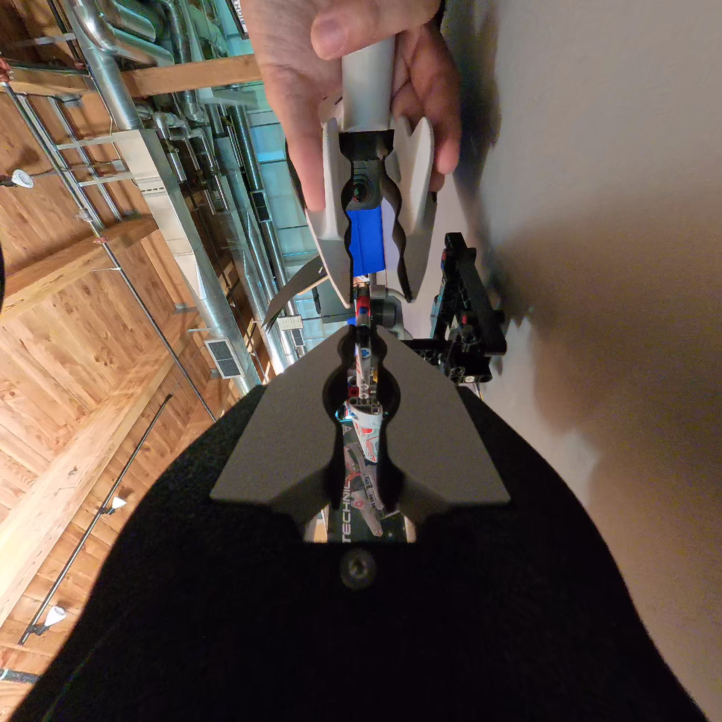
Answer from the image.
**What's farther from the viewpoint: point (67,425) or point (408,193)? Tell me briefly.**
Of point (67,425) and point (408,193), the camera is farther from point (67,425).

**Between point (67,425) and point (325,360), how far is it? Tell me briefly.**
In the real scene, point (325,360) and point (67,425) are separated by 363 centimetres, point to point.

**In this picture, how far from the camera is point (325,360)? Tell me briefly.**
The z-distance from the camera to point (325,360) is 11 centimetres.

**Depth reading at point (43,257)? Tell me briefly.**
The camera sees point (43,257) at a depth of 262 centimetres.

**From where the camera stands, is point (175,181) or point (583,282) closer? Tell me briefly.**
Between point (175,181) and point (583,282), the one more in the foreground is point (583,282).

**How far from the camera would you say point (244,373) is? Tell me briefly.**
Point (244,373) lies at roughly 435 centimetres from the camera.

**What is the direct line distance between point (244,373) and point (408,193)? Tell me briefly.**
Between point (244,373) and point (408,193), the distance is 453 centimetres.

